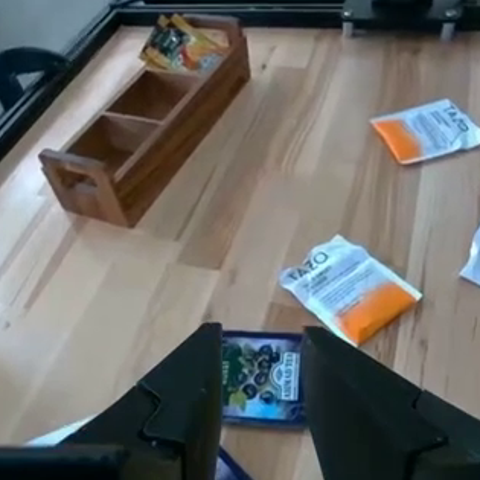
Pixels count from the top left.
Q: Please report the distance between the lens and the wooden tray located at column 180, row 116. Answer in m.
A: About 0.442 metres
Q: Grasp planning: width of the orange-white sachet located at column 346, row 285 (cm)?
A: About 7.7 centimetres
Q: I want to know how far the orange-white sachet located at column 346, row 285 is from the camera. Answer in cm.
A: About 34.8 centimetres
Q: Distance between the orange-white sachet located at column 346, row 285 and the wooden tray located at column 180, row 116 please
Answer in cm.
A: About 21.5 centimetres
